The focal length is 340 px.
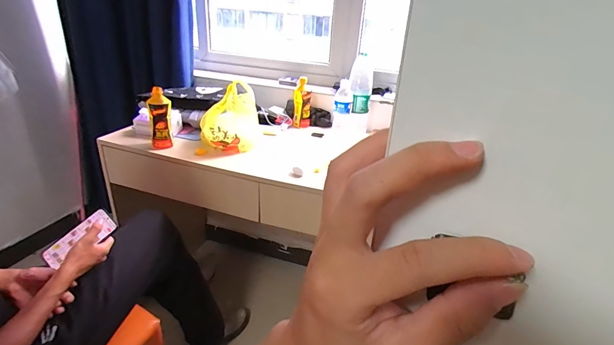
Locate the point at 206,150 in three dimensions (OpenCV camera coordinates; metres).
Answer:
(-0.324, -0.071, 1.112)

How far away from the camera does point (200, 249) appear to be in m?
1.872

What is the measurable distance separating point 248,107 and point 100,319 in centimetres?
70.8

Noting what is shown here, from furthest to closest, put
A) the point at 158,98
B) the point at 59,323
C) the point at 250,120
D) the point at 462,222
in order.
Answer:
the point at 250,120
the point at 158,98
the point at 59,323
the point at 462,222

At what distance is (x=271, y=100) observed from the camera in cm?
141.2

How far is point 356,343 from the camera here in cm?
14.6

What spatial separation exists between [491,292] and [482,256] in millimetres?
20

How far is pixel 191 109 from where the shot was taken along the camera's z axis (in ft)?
4.091

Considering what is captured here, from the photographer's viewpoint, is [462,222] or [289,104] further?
[289,104]

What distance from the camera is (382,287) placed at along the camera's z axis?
132mm

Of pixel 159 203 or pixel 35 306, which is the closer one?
pixel 35 306

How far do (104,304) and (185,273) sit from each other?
0.326 meters

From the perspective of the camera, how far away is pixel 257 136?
119.3 cm

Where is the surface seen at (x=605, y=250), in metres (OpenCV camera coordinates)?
(0.362, 0.095, 0.418)

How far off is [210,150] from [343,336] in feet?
3.373

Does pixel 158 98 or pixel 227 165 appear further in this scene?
pixel 227 165

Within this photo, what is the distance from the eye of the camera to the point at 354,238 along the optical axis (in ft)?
0.475

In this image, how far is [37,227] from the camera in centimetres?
174.9

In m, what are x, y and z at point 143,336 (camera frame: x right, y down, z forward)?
(-0.422, 0.422, 0.887)

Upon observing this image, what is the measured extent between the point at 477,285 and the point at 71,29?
6.439 feet

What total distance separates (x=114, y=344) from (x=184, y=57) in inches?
42.79

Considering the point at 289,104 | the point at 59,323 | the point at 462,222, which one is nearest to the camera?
the point at 462,222

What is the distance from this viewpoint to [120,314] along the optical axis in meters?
0.863
